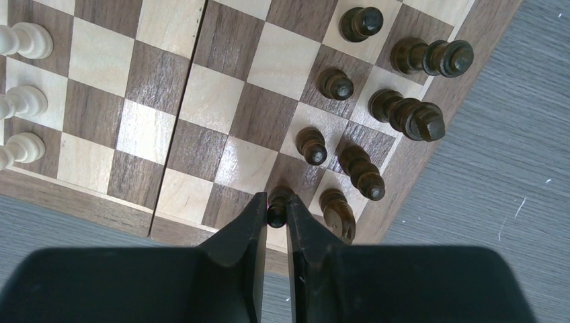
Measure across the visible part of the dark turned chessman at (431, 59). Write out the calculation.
Actual span: about 1.3 cm
Edge pixels: (431, 74), (432, 42)
Apparent span = sqrt((432 - 431)^2 + (74 - 42)^2) = 32 px
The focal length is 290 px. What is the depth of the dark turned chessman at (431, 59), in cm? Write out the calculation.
Depth = focal length * actual span / apparent span = 290 * 1.3 / 32 = 11.8 cm
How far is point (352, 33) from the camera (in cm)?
13.3
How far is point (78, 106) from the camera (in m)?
0.155
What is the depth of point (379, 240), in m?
0.194
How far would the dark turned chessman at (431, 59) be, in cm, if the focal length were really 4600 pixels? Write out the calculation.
Depth = focal length * actual span / apparent span = 4600 * 1.3 / 32 = 186.9 cm
